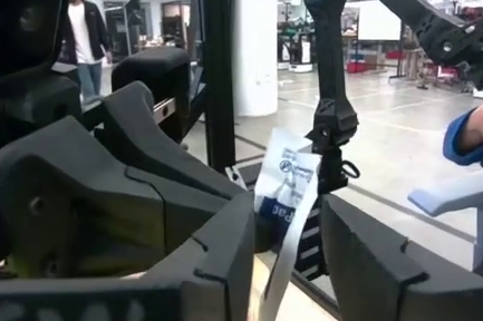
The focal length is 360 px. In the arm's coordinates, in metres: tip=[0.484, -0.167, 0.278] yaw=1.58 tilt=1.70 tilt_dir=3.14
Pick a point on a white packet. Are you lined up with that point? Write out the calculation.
White packet: pixel (288, 181)
Going straight down, the gripper lands at: (290, 208)
Offset right in the image ≈ 0.000 m
Offset up in the image ≈ 0.003 m
Image right, in the arm's axes = (cos(yaw), sin(yaw)) = (cos(1.58), sin(1.58)) = (-0.009, 1.000)
Image up, in the arm's axes = (-sin(yaw), cos(yaw)) = (-1.000, -0.009)
Move = offset right × image right + offset up × image up = 0.000 × (-0.009, 1.000) + 0.003 × (-1.000, -0.009) = (-0.003, 0.000) m
New position = tip + move = (0.484, -0.167) + (-0.003, 0.000) = (0.481, -0.167) m
Distance to move = √((-0.003)² + 0.000²) = 0.003 m
Lined up (within 0.02 m)? 0.003 < 0.02, so yes
